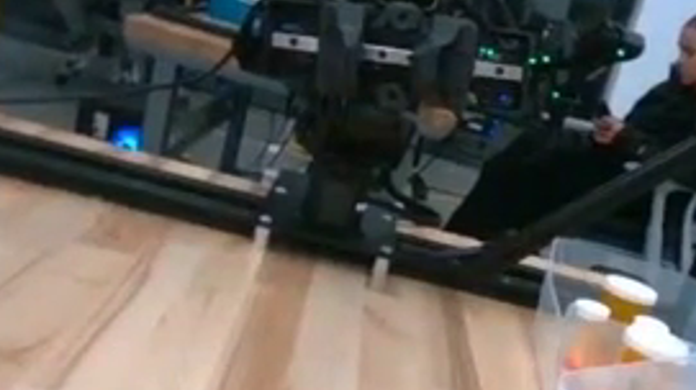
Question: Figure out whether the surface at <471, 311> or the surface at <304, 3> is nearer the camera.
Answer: surface at <304, 3>

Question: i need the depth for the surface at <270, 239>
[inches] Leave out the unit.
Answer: 29.9

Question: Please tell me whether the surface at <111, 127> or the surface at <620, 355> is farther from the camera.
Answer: surface at <111, 127>

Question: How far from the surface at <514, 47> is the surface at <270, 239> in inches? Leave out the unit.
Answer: 11.4

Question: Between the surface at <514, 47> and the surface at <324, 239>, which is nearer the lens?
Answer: surface at <514, 47>

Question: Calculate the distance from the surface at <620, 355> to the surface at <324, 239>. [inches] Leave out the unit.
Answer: 11.8

